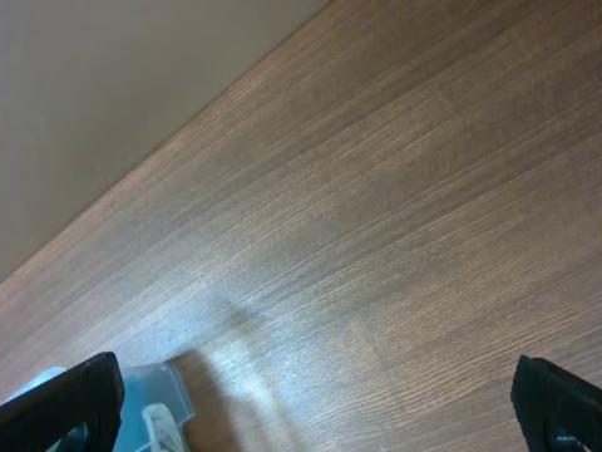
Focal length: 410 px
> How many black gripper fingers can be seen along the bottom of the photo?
Two fingers
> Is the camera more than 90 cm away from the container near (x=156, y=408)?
No
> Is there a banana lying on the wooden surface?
No, there is no banana on the wooden surface.
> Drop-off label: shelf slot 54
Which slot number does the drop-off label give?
Slot 54
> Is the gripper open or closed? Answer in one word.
Open
